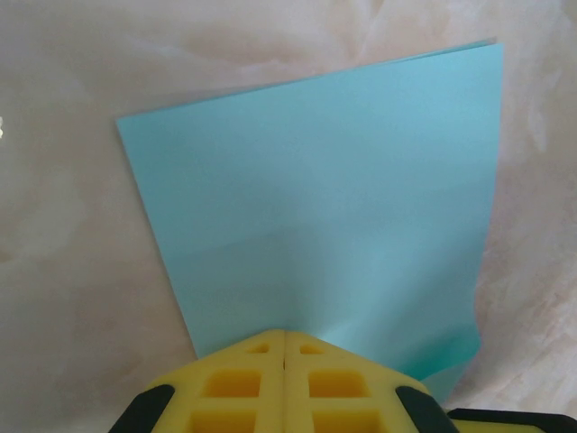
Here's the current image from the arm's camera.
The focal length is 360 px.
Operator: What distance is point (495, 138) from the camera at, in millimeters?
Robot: Point (495, 138) sits about 107 mm away.
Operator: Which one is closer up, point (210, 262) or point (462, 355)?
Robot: Pretty sure it's point (210, 262).
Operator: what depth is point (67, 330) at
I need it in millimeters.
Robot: I'd say 69 mm.
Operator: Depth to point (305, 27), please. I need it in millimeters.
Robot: Estimated at 70 mm.
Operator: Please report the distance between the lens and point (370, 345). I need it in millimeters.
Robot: I'd say 114 mm.
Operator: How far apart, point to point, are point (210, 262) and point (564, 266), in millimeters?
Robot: Estimated: 159 mm.
